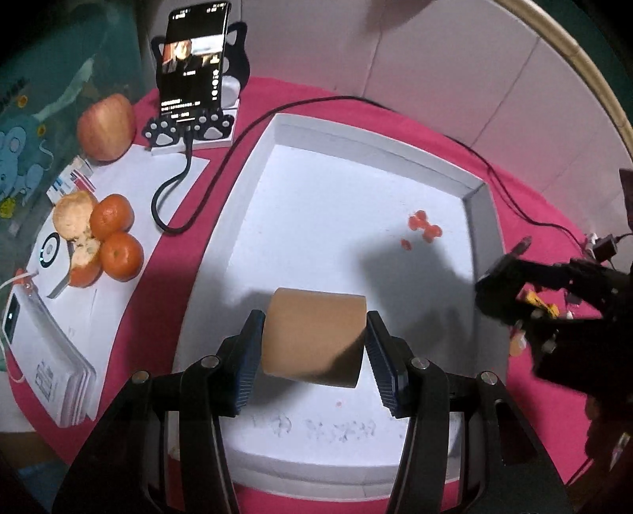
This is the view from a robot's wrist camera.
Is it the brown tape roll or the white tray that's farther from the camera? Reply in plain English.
It would be the white tray.
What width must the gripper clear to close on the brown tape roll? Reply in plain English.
Something like 4.6 centimeters.
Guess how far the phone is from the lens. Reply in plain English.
About 17.5 centimeters.
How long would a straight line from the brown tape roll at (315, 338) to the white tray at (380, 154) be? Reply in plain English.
I'd say 20.9 centimeters.
